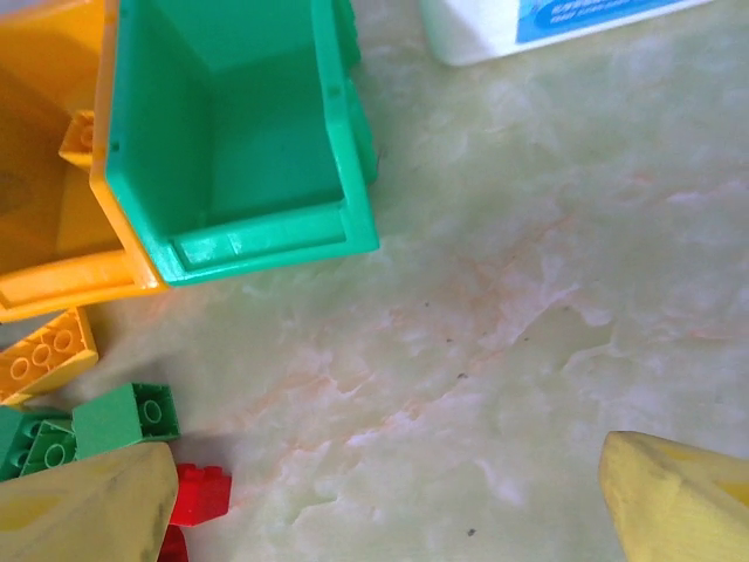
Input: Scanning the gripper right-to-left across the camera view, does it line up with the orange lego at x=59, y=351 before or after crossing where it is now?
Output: after
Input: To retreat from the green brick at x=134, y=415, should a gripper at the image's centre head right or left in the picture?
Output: right
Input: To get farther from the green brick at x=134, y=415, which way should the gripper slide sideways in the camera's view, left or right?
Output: right
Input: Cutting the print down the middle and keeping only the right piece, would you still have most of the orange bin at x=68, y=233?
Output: no
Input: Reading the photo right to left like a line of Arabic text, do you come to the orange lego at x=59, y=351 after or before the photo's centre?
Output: after
